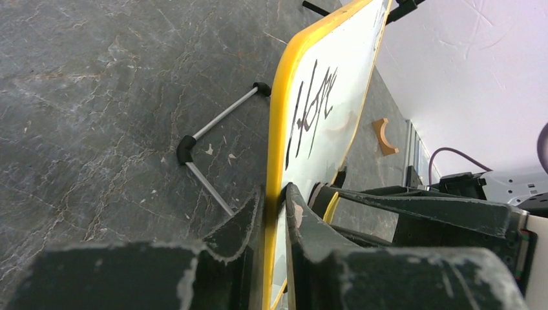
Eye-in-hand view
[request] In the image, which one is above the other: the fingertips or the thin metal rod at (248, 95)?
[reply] The thin metal rod at (248, 95) appears above the fingertips in the image.
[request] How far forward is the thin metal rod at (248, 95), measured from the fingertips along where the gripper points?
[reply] About 17.1 cm.
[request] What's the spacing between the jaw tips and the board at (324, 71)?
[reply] I'd put it at 6.6 cm.
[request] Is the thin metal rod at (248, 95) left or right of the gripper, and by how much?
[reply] Approximately 3.0 cm to the left.
